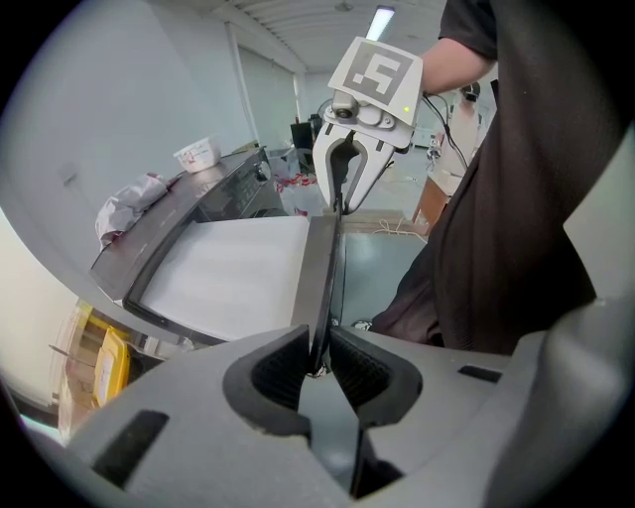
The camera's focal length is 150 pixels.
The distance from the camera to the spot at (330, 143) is 16 centimetres.
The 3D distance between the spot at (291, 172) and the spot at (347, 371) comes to 192 centimetres.
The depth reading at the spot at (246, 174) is 37 centimetres.
